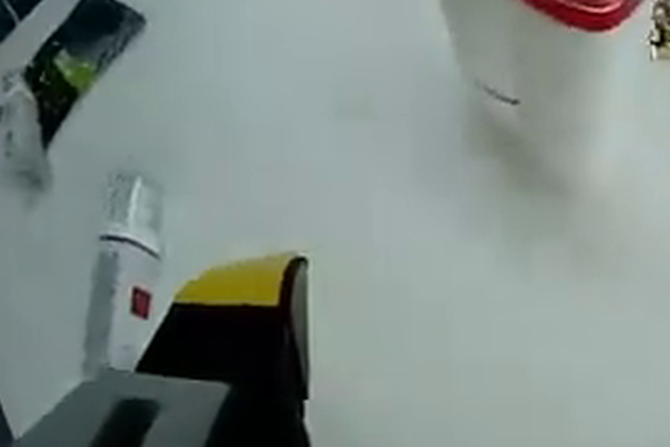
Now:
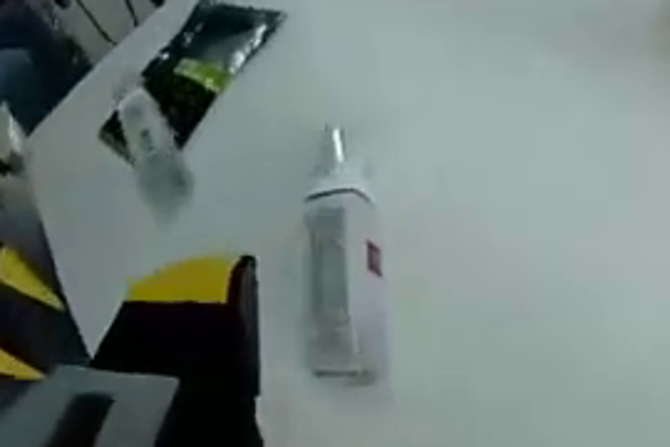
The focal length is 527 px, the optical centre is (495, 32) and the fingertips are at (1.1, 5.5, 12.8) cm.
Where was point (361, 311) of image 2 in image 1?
[119, 351]
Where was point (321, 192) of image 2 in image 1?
[109, 235]
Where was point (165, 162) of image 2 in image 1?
[26, 162]
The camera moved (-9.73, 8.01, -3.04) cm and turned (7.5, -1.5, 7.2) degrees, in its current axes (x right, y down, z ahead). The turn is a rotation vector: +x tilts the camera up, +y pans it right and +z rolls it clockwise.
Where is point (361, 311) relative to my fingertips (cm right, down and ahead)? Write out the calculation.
Match in image 1: (119, 351)
Lens distortion: too large to triangulate
Depth by eye ≈ 17.5 cm
Right of the camera ≈ -5.1 cm
Down from the camera ≈ 10.6 cm
From the fingertips = (right, down, depth) − fingertips = (-5.1, 10.6, 17.5) − (1.1, 5.5, 12.8) = (-6.2, 5.1, 4.7) cm
Between the fingers? no
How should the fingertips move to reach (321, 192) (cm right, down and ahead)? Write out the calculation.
Match in image 1: (109, 235)
Lens distortion: too large to triangulate
Depth by eye ≈ 21.8 cm
Right of the camera ≈ -7.7 cm
Down from the camera ≈ 7.1 cm
From the fingertips = (right, down, depth) − fingertips = (-7.7, 7.1, 21.8) − (1.1, 5.5, 12.8) = (-8.8, 1.6, 9.0) cm
Between the fingers? no
